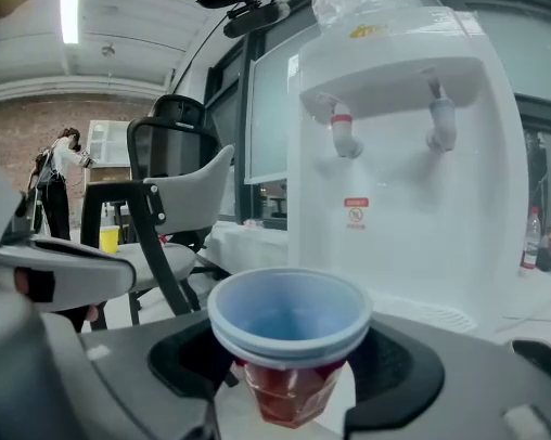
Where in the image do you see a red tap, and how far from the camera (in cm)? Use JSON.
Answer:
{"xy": [345, 134], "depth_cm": 15.9}

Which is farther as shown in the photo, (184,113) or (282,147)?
(282,147)

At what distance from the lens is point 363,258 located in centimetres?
19.1

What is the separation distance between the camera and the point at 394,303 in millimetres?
155

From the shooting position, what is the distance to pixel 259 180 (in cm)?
131.7

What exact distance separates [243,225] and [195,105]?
91.7cm

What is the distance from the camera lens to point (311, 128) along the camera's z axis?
223 mm

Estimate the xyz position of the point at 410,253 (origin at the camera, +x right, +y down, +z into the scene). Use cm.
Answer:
(15.6, 3.7, 15.0)

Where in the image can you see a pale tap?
(439, 121)

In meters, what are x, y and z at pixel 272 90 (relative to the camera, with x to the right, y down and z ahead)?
(-0.040, -1.046, 1.132)

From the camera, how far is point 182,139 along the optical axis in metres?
0.741

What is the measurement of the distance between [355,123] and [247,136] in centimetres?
135.9

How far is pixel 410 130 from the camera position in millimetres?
141

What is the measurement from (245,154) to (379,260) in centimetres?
140.3

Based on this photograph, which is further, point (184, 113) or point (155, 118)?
point (184, 113)

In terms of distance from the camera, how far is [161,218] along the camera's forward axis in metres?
0.280

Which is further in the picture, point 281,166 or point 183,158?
point 281,166

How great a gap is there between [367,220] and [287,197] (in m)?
0.117

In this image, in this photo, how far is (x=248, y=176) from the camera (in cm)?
139.3
